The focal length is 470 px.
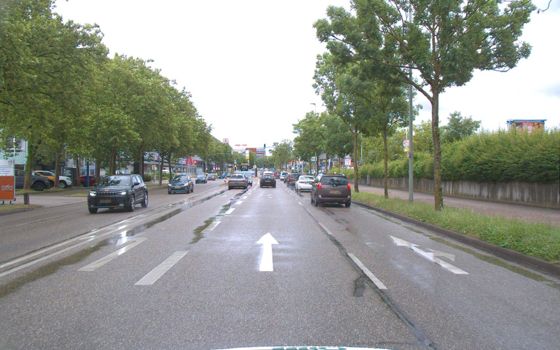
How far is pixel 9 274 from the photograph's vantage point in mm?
7275

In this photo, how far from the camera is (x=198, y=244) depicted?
10382 millimetres

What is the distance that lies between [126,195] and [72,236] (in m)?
8.16

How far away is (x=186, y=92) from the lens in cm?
5447

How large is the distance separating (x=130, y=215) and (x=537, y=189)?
1715 centimetres

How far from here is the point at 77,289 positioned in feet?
20.8

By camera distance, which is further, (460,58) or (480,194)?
(480,194)

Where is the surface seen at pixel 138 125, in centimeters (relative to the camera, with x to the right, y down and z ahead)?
(-1410, -430, 4546)

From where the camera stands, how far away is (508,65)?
53.4ft

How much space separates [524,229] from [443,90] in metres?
7.69

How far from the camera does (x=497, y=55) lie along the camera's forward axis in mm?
16177

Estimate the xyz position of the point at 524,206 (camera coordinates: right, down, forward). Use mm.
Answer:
(9716, 1345, 19048)

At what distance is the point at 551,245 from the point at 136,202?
53.1 ft

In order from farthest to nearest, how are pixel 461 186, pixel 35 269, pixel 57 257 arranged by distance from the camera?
pixel 461 186
pixel 57 257
pixel 35 269

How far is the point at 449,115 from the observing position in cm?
3219

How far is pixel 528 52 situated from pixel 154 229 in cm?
1317

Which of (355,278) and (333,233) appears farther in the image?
(333,233)

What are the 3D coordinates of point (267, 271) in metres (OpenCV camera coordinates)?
(-0.28, 1.51, 7.49)

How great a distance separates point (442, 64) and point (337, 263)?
1028cm

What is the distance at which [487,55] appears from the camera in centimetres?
1581

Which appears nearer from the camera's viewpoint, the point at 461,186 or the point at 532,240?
the point at 532,240

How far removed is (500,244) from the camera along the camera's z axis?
1014 cm

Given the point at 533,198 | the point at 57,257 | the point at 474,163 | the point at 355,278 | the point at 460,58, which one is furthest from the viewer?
the point at 474,163
